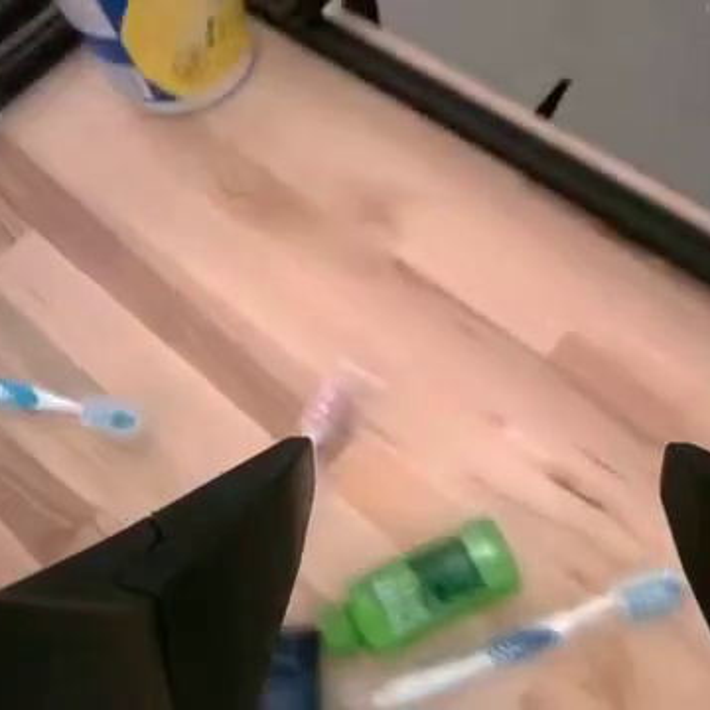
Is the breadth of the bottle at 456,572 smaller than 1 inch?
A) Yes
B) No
B
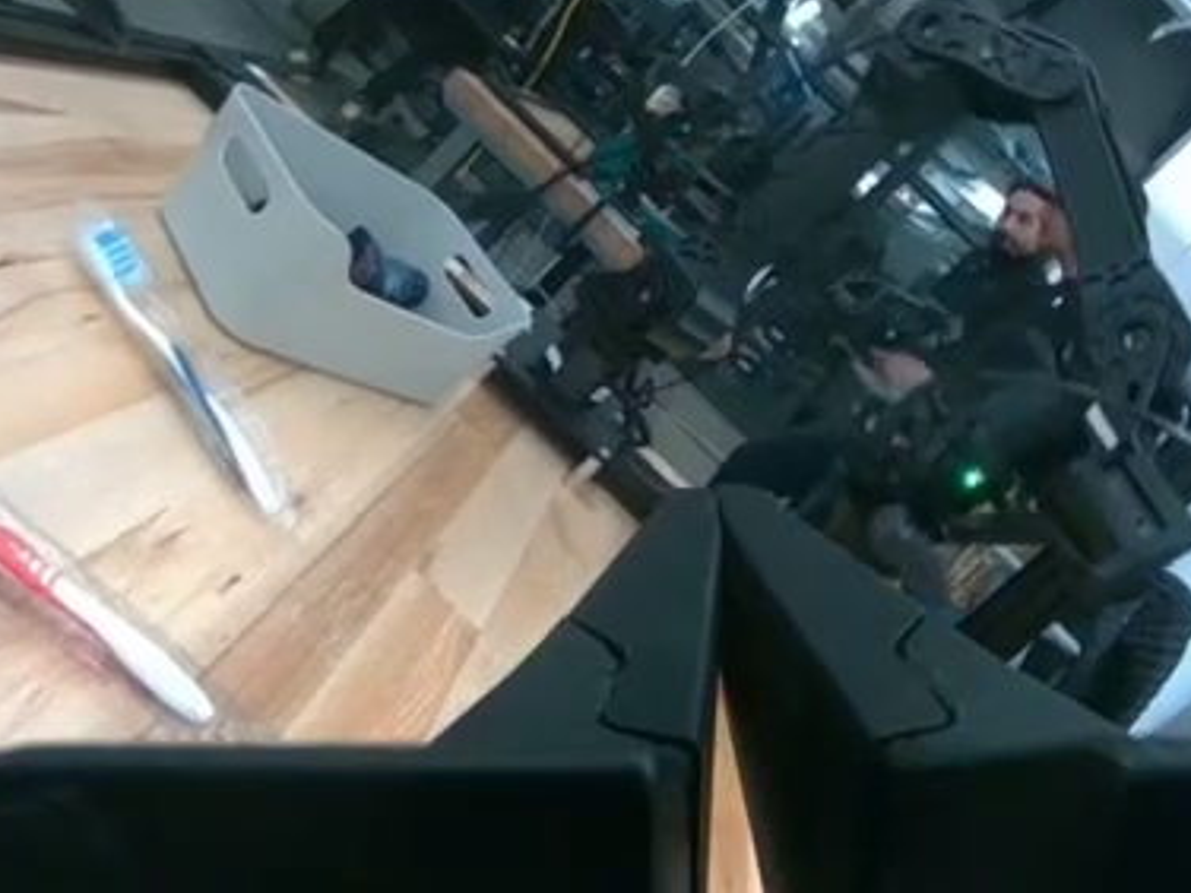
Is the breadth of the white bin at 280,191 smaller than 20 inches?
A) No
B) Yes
B
